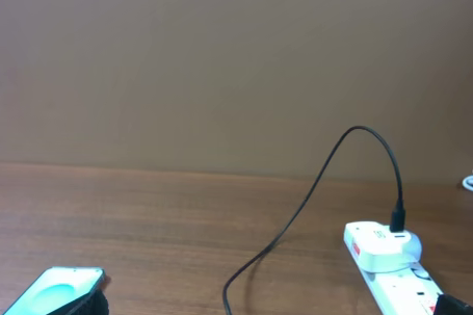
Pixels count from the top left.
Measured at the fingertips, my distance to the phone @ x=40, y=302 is 33.9 cm.
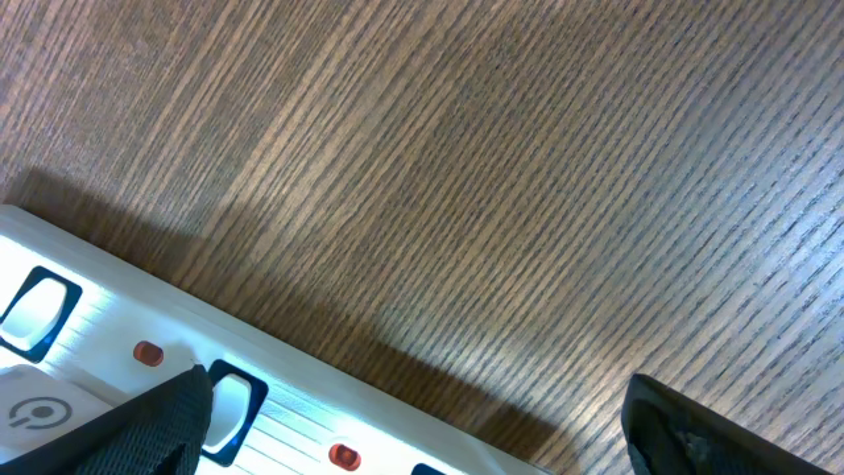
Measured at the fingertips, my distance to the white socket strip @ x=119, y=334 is 7.6 cm.
